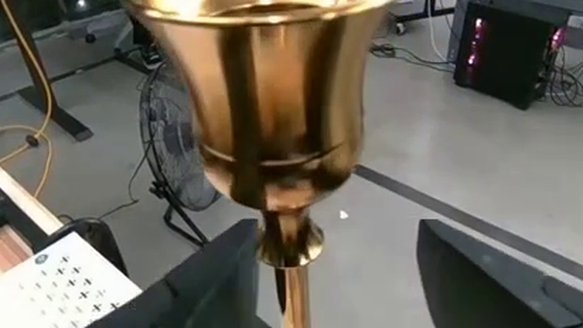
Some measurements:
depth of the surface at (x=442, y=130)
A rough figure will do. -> 2.3 m
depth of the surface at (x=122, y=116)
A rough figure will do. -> 2.5 m
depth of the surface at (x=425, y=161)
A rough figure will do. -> 2.1 m
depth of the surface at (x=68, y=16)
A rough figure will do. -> 3.4 m
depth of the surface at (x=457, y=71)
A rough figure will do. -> 2.6 m
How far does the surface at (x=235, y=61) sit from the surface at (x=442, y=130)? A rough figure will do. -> 2.3 m
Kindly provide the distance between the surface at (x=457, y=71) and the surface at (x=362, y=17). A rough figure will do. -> 2.7 m
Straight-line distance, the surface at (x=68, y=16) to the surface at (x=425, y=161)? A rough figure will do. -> 2.9 m
